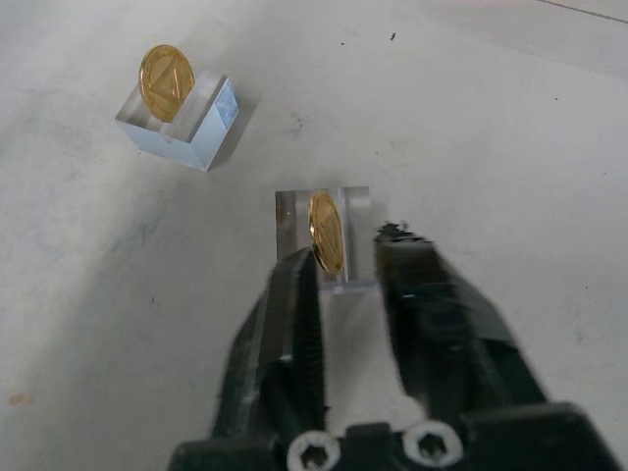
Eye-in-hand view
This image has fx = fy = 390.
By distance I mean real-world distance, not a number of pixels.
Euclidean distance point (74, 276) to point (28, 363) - 0.028 metres
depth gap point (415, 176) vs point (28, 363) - 0.029 metres
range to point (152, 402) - 0.112 metres
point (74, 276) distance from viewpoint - 0.124 metres
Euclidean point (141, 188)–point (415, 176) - 0.099 metres
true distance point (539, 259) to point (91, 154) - 0.164 metres
